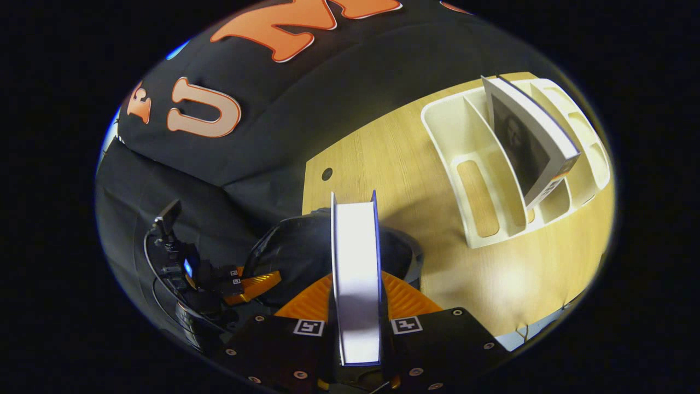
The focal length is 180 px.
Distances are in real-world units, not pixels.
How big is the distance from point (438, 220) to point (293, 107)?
0.525 meters

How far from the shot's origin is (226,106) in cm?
35.0

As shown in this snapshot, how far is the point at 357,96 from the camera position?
1.439 ft

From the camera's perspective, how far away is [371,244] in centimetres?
12.3

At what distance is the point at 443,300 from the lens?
0.270 m

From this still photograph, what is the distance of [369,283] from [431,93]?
24.35 inches

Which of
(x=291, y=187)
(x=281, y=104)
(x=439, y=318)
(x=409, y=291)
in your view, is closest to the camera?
(x=439, y=318)

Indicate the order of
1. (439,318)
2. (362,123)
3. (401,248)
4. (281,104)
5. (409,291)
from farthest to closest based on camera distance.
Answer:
1. (362,123)
2. (281,104)
3. (401,248)
4. (409,291)
5. (439,318)

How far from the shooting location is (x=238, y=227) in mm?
787

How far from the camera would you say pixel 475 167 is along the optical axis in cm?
30.6

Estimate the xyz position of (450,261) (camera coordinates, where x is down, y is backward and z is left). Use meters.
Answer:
(0.135, -0.294, -0.196)

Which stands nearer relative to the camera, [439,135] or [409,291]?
[409,291]

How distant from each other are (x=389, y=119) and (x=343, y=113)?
153 millimetres

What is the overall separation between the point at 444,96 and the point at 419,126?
0.554 ft

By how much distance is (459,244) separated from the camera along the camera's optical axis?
11.63 inches

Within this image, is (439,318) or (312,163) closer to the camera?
(439,318)

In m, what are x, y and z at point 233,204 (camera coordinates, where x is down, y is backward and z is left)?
(0.019, -0.819, 0.653)

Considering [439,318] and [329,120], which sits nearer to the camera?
[439,318]

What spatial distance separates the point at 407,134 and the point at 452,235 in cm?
33.6

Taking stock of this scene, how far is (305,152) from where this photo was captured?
707 mm

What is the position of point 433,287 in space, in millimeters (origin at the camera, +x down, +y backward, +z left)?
(199, -297, -167)

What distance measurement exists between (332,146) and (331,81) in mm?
333

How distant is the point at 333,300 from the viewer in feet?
0.316
